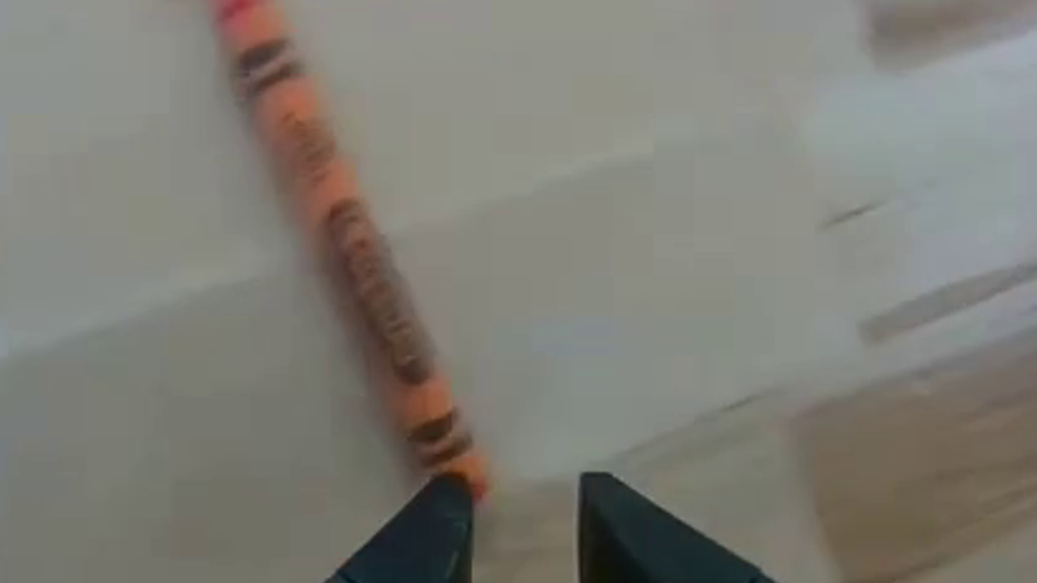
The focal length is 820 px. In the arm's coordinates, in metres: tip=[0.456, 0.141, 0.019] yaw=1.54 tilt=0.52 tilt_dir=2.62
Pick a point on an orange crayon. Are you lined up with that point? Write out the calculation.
Orange crayon: at (331, 241)
Spot straight below the gripper: (477, 505)
Gap right in the image ≈ -0.024 m
Gap up in the image ≈ 0.041 m
Image right, in the arm's axes = (cos(yaw), sin(yaw)) = (cos(1.54), sin(1.54)) = (0.031, 1.000)
Image up, in the arm's axes = (-sin(yaw), cos(yaw)) = (-1.000, 0.031)
Move = gap right · image right + gap up · image up = -0.024 · (0.031, 1.000) + 0.041 · (-1.000, 0.031) = (-0.042, -0.023) m
Goal = tip + move = (0.456, 0.141) + (-0.042, -0.023) = (0.414, 0.118) m
Distance to move = √((-0.042)² + (-0.023)²) = 0.048 m
Lined up (within 0.02 m)? 0.048 ≥ 0.02, so no
